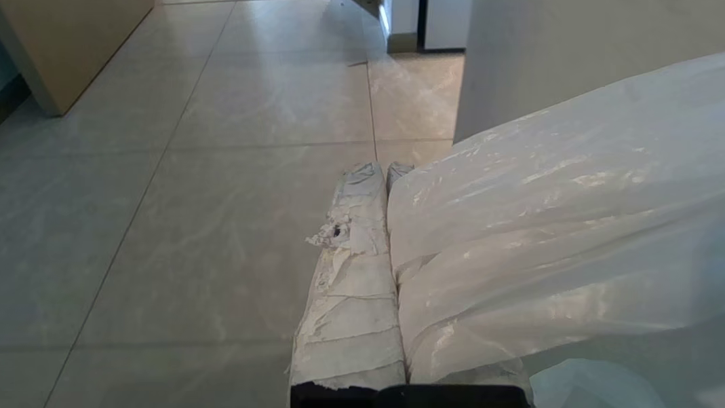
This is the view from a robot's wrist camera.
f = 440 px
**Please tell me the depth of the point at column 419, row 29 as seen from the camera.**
Approximately 165.5 centimetres.

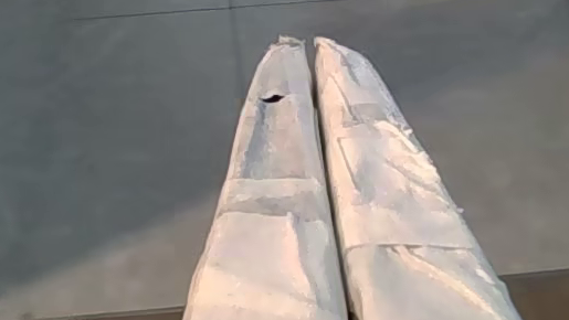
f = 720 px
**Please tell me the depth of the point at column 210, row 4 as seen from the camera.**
Approximately 132.2 centimetres.

